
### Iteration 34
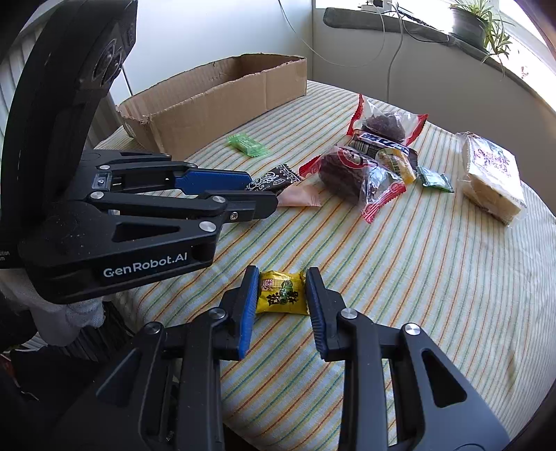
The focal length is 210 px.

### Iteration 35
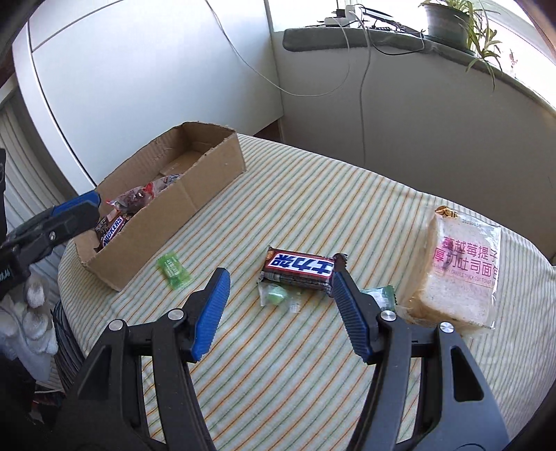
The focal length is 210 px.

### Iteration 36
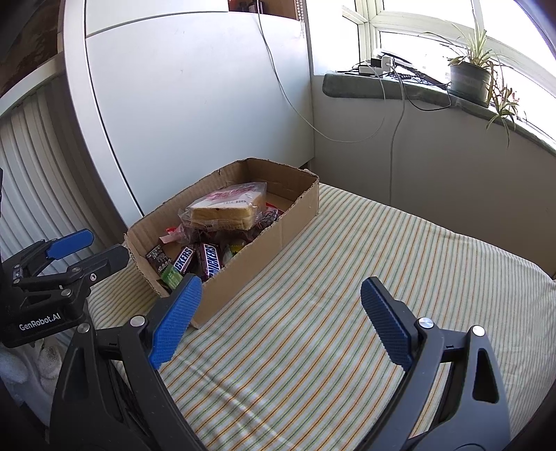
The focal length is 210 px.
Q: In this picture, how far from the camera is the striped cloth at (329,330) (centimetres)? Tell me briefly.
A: Somewhere near 19.7cm.
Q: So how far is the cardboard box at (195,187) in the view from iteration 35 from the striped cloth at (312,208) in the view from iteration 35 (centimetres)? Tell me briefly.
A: About 14.1cm apart.
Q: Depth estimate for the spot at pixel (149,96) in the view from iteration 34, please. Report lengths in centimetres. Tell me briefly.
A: Its depth is about 25.2cm.
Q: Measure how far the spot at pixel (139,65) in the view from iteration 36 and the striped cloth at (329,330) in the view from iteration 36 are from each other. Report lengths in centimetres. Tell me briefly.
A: Estimated: 47.8cm.
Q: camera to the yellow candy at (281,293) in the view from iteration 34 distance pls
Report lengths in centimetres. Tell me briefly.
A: It's about 11.1cm away.
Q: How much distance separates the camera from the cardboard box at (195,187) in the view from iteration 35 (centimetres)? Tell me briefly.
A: 24.0cm from the camera.
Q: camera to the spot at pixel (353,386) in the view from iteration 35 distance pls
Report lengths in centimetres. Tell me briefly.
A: The depth is 12.1cm.
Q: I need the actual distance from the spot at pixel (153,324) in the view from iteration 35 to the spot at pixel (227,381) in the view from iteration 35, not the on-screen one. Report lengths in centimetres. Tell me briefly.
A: I'd say 11.7cm.
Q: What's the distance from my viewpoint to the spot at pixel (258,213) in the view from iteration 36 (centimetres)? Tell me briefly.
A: Its depth is about 27.2cm.
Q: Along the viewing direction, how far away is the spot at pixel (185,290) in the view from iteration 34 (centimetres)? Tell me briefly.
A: 12.3cm from the camera.
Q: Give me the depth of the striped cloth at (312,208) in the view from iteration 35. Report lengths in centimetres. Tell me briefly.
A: Its depth is about 24.2cm.
